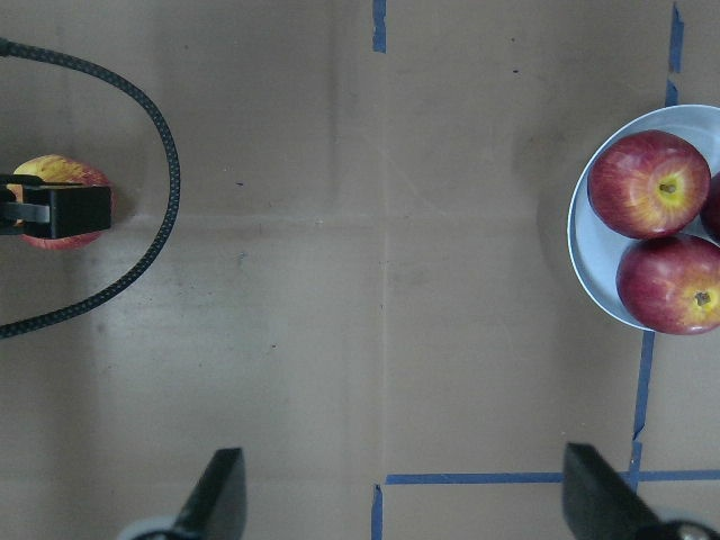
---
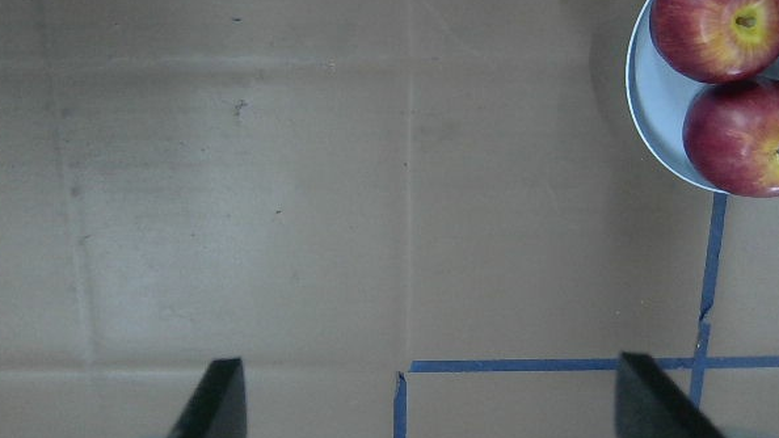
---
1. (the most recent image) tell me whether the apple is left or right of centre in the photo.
right
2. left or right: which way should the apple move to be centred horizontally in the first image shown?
left
